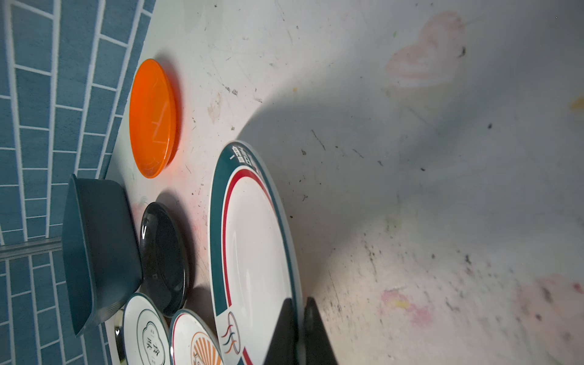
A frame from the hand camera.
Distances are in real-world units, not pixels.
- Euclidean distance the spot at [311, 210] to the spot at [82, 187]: 17.7 in.
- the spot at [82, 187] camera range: 14.5 in.
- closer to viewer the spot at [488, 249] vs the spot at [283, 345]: The spot at [283, 345].
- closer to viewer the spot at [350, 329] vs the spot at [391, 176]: The spot at [391, 176].
